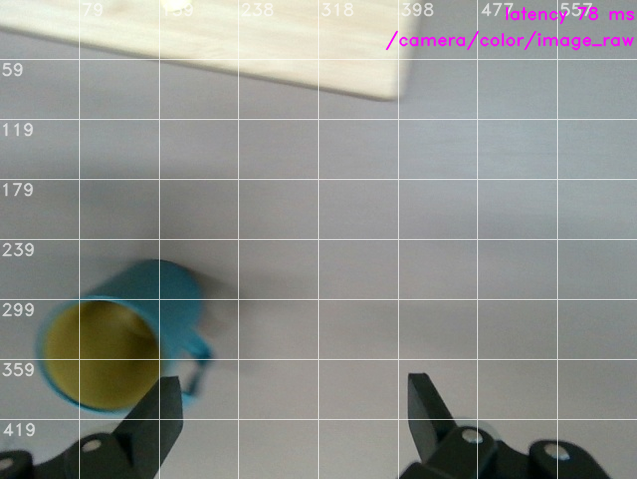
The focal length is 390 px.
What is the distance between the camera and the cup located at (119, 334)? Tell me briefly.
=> About 30.8 cm from the camera.
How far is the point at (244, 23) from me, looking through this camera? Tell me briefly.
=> Close to 27.8 cm.
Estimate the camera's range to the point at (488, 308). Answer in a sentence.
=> Its depth is about 34.3 cm.
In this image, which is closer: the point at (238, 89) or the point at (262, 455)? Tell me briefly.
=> the point at (238, 89)
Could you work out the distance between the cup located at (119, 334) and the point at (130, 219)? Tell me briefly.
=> Best guess: 9.3 cm.
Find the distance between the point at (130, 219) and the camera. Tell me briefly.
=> Roughly 31.3 cm.
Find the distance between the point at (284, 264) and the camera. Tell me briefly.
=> About 32.9 cm from the camera.
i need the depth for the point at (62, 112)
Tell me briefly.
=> 29.5 cm or so.
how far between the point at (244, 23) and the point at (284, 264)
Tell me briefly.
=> Somewhere around 18.7 cm.
